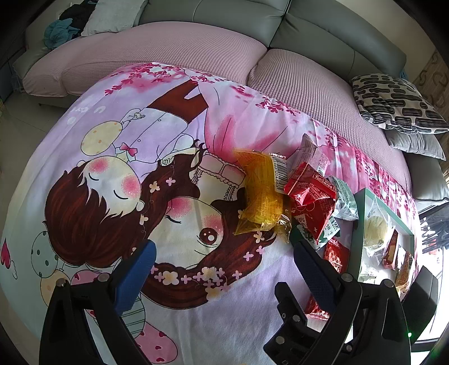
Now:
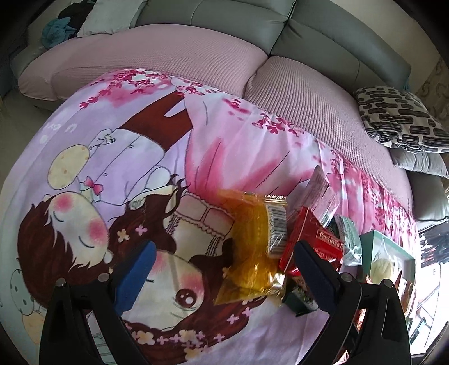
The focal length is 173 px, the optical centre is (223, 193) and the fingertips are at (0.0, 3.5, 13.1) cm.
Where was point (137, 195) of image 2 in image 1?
[167, 155]
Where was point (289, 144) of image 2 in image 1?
[287, 121]
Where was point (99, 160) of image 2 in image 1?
[132, 131]
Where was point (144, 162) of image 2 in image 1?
[171, 131]
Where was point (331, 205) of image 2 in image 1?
[322, 162]
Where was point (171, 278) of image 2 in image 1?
[195, 219]
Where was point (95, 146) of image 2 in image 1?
[126, 121]
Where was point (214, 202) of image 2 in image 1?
[229, 160]
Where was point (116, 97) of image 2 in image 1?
[139, 85]
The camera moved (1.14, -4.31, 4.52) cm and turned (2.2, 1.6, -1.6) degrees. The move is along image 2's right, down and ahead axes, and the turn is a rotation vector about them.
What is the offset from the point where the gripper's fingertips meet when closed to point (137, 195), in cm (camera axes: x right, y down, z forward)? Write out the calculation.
Same point in image 1: (167, 155)
Lens distortion: too large to triangulate
Depth by eye ≈ 15.6 cm
Right of the camera ≈ -8.6 cm
Down from the camera ≈ 0.2 cm
From the fingertips = (right, down, depth) − fingertips = (-8.6, 0.2, 15.6) − (0.0, 3.5, 13.1) = (-8.6, -3.3, 2.5) cm
Would the fingertips close on that exact spot? no
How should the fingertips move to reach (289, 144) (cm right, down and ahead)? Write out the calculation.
Same point in image 1: (287, 121)
Lens distortion: too large to triangulate
Depth by eye ≈ 24.5 cm
Right of the camera ≈ 10.2 cm
Down from the camera ≈ -7.5 cm
From the fingertips = (right, down, depth) − fingertips = (10.2, -7.5, 24.5) − (0.0, 3.5, 13.1) = (10.2, -11.0, 11.4) cm
Would the fingertips close on that exact spot? no
